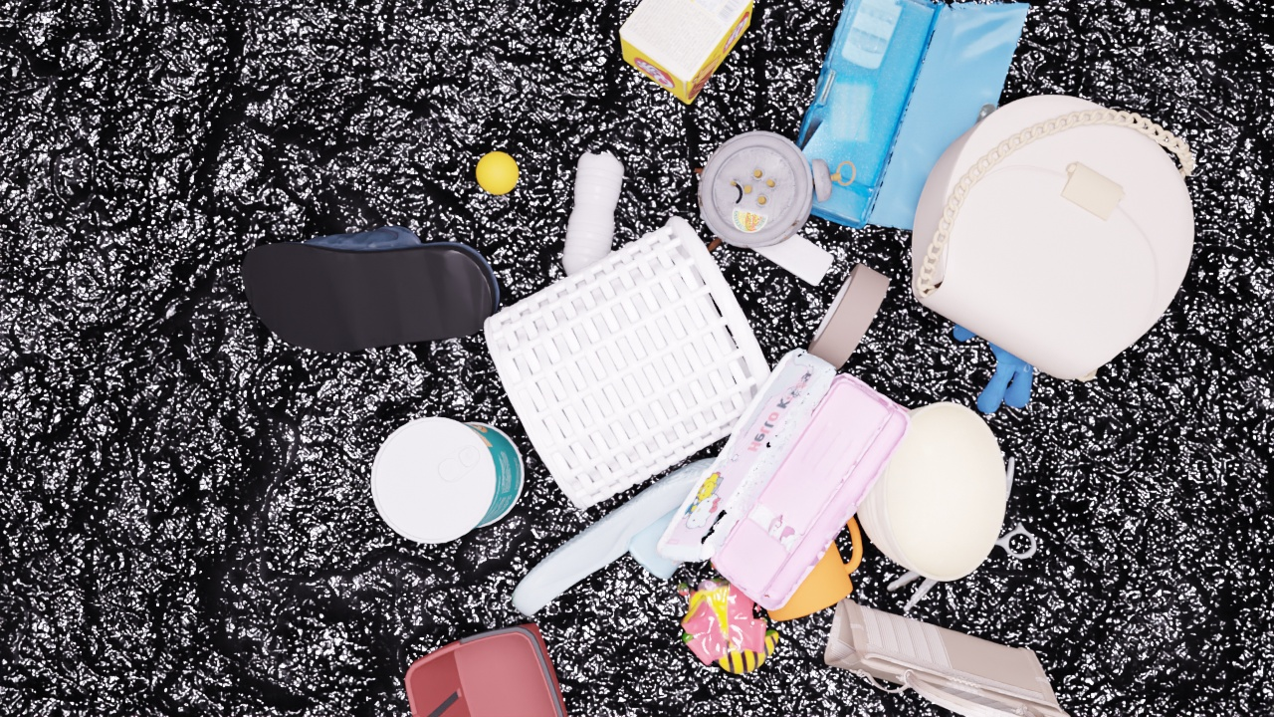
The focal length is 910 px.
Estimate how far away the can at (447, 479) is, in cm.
79.6
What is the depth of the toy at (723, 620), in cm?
82.6
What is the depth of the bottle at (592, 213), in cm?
86.2
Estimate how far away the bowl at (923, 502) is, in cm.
80.1
